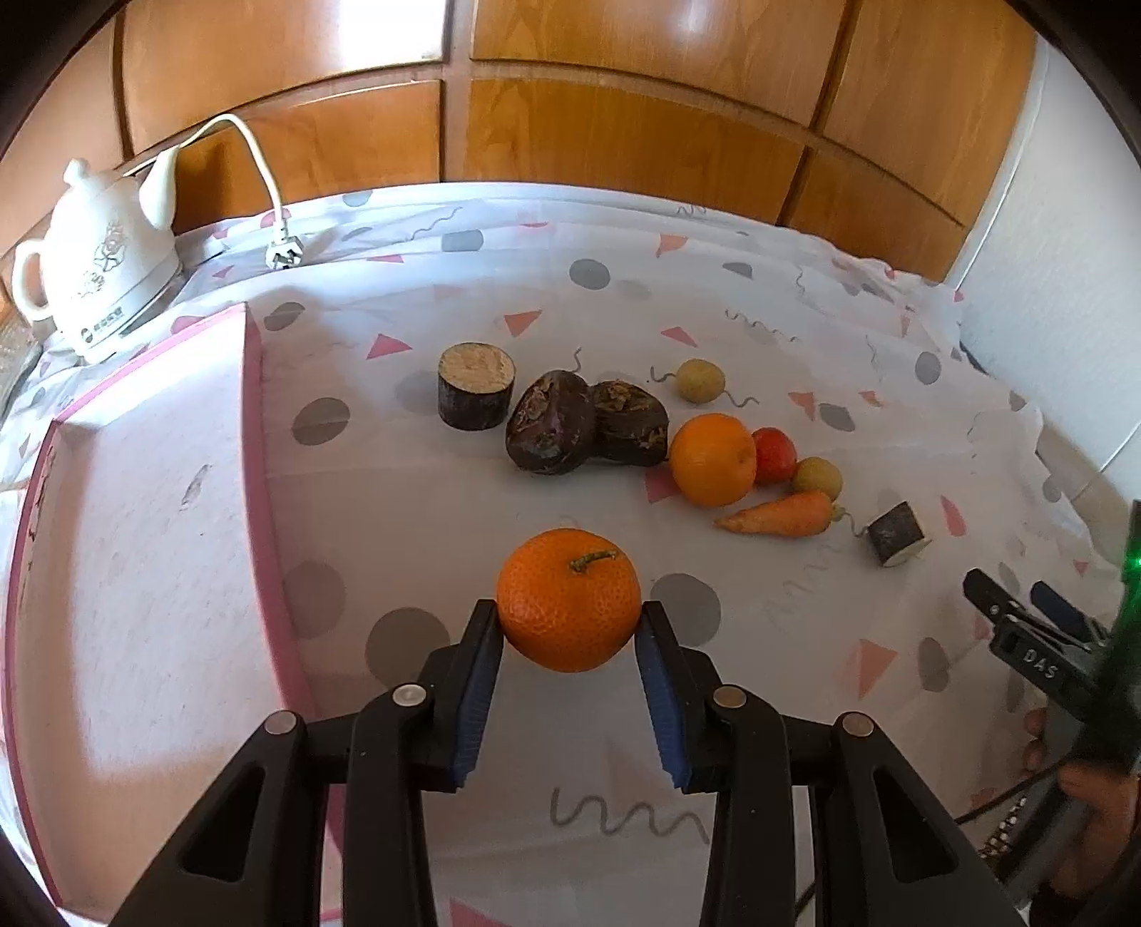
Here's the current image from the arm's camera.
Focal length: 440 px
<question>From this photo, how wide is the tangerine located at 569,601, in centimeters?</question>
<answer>3.7cm</answer>
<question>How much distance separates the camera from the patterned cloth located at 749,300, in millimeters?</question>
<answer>313mm</answer>
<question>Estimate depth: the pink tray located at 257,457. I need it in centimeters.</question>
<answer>15.4cm</answer>
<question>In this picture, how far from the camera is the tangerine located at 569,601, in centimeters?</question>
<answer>10.0cm</answer>
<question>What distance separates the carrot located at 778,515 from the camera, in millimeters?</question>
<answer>180mm</answer>
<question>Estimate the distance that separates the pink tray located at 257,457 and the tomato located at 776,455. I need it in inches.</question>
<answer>9.3in</answer>
